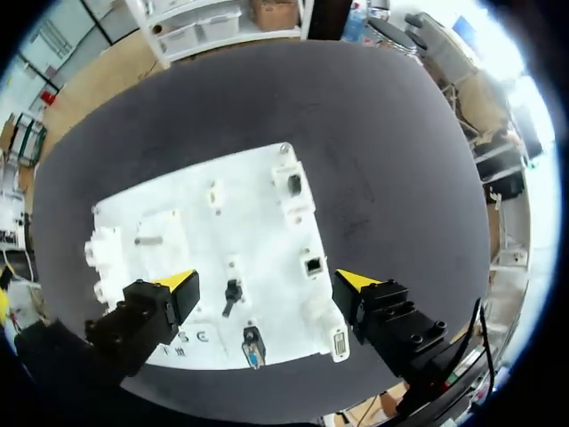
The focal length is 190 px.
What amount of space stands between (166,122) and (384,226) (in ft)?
1.043

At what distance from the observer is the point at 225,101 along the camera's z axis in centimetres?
21.7

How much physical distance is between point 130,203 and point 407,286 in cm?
38.3

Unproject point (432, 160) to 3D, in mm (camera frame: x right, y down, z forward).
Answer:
(263, -79, 222)

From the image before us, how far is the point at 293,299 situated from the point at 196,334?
0.123 m

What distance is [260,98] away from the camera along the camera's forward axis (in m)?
0.220

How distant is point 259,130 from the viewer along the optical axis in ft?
0.698

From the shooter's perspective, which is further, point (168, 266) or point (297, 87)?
point (297, 87)

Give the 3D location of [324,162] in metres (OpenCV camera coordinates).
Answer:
(0.059, -0.053, 0.211)

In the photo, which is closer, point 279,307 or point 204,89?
point 279,307

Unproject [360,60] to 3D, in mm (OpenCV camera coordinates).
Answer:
(162, -277, 244)

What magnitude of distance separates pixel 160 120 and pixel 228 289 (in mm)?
237

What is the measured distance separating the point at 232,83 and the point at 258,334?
0.315 meters

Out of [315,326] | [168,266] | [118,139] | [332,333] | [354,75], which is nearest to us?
[332,333]

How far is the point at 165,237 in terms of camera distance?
178 mm

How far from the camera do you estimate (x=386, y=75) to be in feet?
0.799

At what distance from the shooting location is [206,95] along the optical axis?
0.218 m

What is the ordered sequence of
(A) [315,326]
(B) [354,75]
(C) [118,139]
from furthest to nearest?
(B) [354,75] > (C) [118,139] > (A) [315,326]

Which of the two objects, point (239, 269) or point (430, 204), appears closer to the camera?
point (239, 269)

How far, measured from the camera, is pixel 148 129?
0.208 metres

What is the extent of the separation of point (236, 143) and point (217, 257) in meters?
0.130

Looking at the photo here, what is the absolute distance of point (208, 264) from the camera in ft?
0.599

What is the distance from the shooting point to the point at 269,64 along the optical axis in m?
0.230
